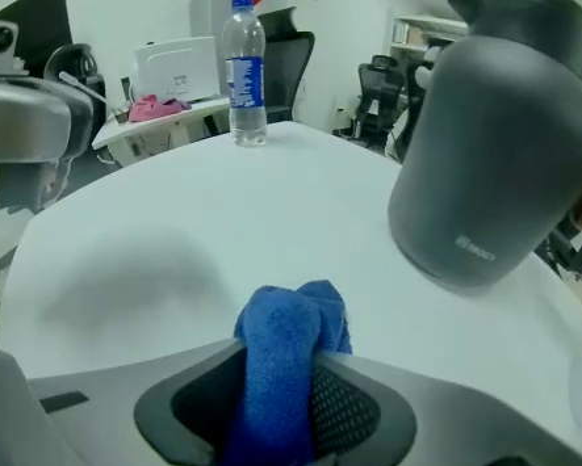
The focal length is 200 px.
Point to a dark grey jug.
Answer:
(503, 166)

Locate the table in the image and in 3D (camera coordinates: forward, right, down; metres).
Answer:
(260, 218), at (0.189, -0.029, -0.014)

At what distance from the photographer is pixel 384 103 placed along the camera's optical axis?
5.997 feet

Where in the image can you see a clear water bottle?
(246, 72)

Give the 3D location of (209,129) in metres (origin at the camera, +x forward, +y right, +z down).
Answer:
(1.122, -0.505, -0.659)

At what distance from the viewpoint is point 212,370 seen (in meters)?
0.065

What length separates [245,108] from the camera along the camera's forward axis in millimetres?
287

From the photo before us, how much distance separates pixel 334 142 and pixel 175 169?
11.09 inches

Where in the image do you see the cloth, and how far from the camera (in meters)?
(284, 338), 0.090 meters

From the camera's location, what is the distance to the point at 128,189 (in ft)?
0.778

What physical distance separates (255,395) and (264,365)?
0.051ft

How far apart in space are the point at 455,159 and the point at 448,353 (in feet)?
0.408

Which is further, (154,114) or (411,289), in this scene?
(154,114)

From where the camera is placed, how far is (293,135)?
377 millimetres

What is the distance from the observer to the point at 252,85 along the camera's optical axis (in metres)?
0.267

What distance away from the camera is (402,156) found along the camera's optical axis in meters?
1.264

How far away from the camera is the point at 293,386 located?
7.7cm

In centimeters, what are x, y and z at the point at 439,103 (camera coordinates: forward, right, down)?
(9.7, 9.3, -8.3)

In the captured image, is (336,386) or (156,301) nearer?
(336,386)

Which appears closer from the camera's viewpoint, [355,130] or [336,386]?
[336,386]
